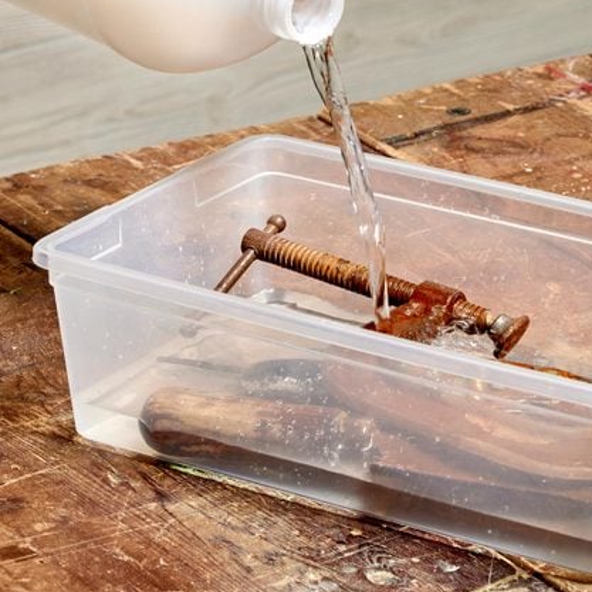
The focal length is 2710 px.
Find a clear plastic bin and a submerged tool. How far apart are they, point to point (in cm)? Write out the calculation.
Clear plastic bin: at (409, 398), depth ≈ 120.5 cm
Submerged tool: at (402, 294), depth ≈ 134.0 cm
Offset in the image plane ≈ 4.3 cm
Depth offset = 134.0 - 120.5 = 13.5 cm
Total distance = sqrt(offset in the image plane^2 + depth offset^2) = sqrt(4.3^2 + 13.5^2) = 14.2 cm
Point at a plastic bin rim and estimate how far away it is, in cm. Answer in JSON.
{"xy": [436, 355], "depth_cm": 118.5}
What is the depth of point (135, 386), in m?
1.29
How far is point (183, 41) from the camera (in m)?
1.31
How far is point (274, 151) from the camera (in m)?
1.43
